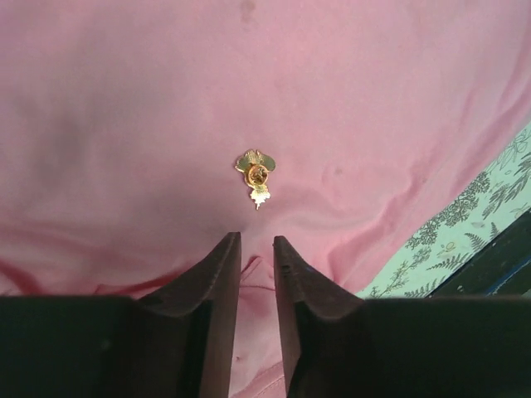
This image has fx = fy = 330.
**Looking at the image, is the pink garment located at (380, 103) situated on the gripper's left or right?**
The pink garment located at (380, 103)? right.

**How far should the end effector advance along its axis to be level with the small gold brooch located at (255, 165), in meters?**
That'd be 0.046 m.

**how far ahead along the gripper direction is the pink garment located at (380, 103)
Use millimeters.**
Still 79 mm.

